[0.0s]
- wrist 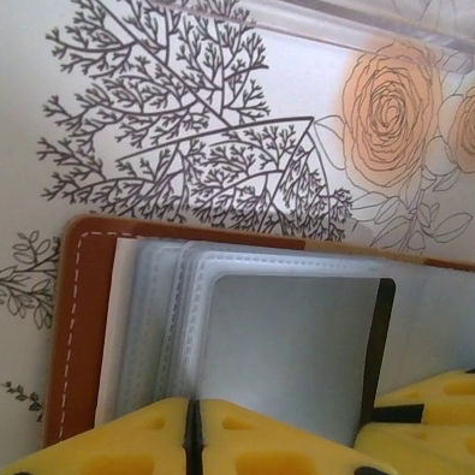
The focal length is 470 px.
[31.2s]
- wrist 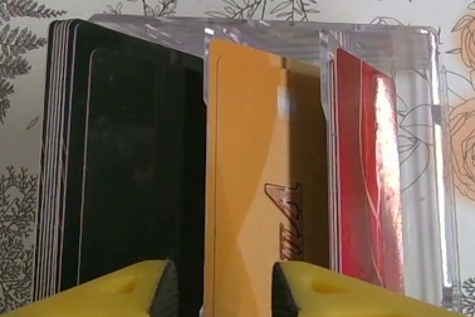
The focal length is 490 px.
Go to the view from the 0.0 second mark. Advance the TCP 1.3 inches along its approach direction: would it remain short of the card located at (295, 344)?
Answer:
No
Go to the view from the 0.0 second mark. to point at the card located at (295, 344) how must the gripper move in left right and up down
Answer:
Right 0.9 inches and up 0.3 inches
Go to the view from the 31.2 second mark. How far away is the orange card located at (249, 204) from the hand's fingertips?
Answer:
Around 1.7 inches
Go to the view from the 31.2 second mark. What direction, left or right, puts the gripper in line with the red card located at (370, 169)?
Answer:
Right
